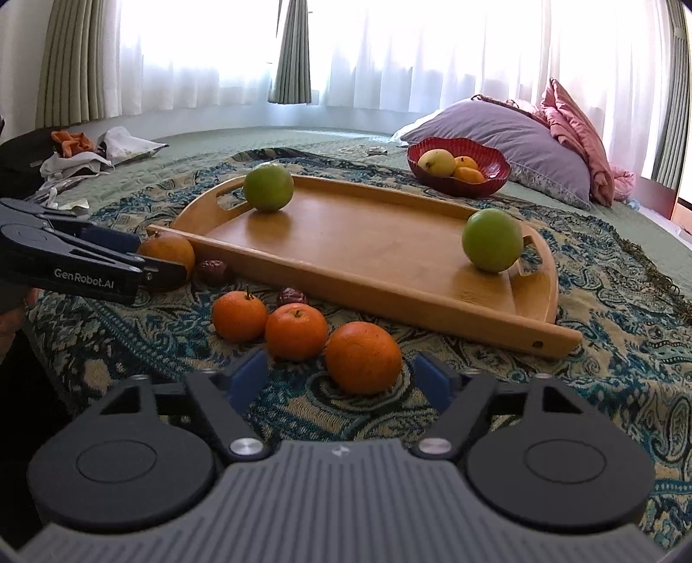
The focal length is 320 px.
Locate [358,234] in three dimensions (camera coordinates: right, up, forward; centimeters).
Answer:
(1.8, 4.3, 33.1)

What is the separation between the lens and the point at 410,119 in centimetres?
160.8

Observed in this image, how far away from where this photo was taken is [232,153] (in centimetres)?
82.8

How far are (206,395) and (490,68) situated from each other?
1800 mm

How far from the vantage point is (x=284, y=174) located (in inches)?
13.71

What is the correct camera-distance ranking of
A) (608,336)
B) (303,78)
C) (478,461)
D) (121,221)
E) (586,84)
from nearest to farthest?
(478,461), (608,336), (121,221), (586,84), (303,78)

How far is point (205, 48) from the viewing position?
1.142 metres

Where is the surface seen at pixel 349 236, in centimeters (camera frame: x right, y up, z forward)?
(0.8, 4.0, 32.4)

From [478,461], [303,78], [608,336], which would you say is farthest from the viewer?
[303,78]

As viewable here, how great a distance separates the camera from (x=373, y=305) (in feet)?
0.719

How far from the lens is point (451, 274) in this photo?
0.894 feet

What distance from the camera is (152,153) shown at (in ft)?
2.708

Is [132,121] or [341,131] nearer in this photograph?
[132,121]

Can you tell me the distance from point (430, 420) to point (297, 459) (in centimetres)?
11.7

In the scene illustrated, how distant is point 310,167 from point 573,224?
1.760ft

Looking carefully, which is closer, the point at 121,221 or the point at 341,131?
the point at 121,221

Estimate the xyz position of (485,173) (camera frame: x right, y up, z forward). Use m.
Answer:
(0.301, 0.215, 0.606)

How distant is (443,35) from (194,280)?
5.799 feet

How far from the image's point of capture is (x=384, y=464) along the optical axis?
2.05 inches

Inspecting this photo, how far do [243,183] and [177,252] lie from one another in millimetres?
155

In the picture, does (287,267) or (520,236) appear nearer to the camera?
(287,267)

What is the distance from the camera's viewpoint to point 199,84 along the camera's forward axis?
1.202 meters

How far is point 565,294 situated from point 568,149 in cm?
83.4
